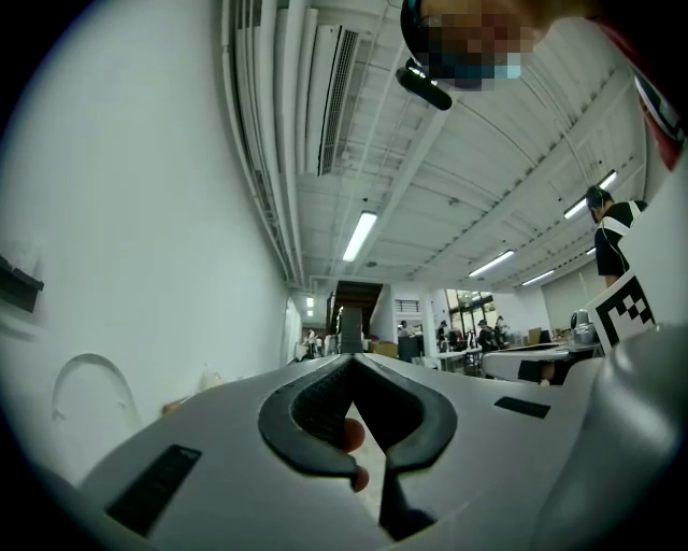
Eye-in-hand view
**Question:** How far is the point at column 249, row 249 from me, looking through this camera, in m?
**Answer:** 1.67 meters

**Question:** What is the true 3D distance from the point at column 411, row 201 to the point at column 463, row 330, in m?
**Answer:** 3.96 meters

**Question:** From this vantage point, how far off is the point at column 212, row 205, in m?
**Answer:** 0.91 meters

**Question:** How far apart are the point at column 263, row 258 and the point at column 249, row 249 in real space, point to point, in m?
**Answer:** 0.50 meters

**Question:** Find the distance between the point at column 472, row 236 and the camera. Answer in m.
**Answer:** 2.14 meters

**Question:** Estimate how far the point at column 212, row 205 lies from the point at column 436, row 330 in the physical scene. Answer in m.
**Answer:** 4.63 meters

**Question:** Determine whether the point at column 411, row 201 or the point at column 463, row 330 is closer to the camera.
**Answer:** the point at column 411, row 201

